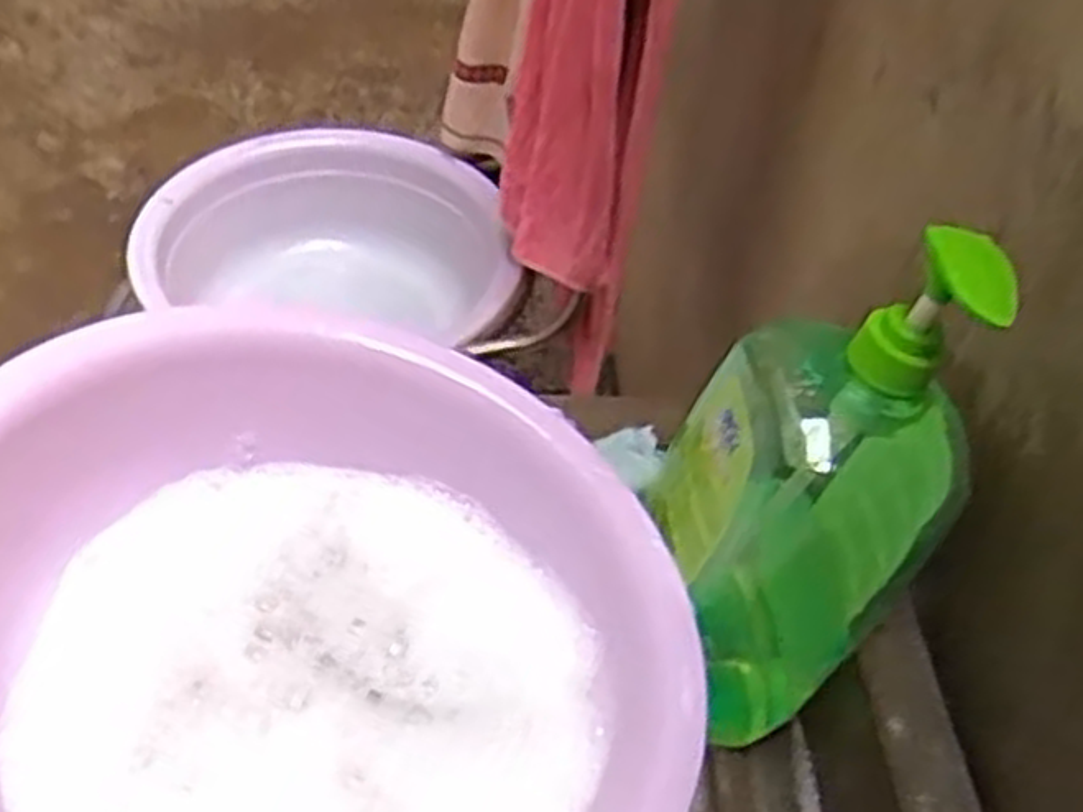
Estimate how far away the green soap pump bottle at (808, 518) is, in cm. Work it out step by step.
Edges: (1013, 263), (707, 673)
Real size ≈ 23.8 cm
Size in pixels = √((1013 - 707)² + (673 - 263)²) = 512 px
Focal length ≈ 1210 px
Depth = focal length · real size / size in pixels = 1210 · 23.8 / 512 = 56.2 cm
